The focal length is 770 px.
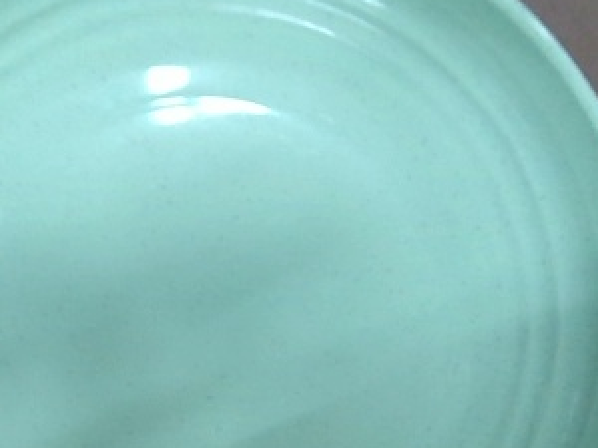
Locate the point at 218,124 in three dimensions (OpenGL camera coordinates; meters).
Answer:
(-0.018, 0.022, -0.176)

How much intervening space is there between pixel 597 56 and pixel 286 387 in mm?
105

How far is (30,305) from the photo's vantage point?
17.8 centimetres

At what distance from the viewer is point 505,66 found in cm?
16.5

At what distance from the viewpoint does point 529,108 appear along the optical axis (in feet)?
0.55

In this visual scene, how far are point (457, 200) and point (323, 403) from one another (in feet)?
0.19

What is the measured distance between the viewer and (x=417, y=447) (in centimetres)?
18.9

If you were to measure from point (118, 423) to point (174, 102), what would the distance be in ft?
0.26

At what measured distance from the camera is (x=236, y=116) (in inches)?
6.94

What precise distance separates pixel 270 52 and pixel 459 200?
5.4 centimetres

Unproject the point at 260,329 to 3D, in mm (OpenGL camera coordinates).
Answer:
(-9, -25, -184)

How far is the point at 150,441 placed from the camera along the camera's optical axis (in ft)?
0.61

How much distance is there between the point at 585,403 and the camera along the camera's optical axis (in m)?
0.18

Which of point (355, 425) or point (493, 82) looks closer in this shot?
point (493, 82)

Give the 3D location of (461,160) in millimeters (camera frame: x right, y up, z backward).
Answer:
(36, 14, -178)

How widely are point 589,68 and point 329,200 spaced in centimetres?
6.7

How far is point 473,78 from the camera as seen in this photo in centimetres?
17.0

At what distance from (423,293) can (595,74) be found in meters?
0.06

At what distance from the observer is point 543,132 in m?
0.17
